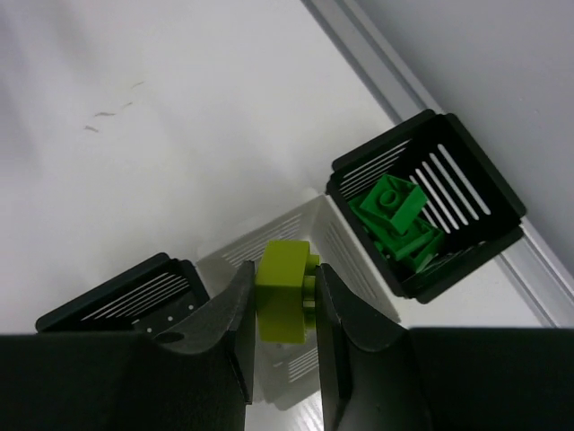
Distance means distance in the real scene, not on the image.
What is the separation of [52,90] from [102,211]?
0.127 meters

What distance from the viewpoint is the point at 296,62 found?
0.326 metres

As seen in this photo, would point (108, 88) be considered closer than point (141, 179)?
No

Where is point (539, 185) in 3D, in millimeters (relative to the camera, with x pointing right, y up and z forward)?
(203, 28, 289)

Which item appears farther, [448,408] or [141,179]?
[141,179]

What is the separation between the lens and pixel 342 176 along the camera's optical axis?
199 mm

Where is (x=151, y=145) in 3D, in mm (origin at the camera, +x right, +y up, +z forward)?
(-122, 63, 300)

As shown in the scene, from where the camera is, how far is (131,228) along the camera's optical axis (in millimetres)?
281

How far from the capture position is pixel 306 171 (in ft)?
0.981

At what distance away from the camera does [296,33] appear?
1.096 ft

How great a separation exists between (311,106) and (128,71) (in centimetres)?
17.0

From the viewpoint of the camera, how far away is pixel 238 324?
85mm

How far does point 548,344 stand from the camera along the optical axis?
3.4 centimetres

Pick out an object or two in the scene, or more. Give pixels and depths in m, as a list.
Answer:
- white container (354, 270): 0.204 m

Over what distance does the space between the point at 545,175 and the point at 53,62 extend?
437mm

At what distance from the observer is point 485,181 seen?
0.191m

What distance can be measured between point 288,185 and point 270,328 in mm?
173

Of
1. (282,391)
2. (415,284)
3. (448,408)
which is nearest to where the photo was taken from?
(448,408)
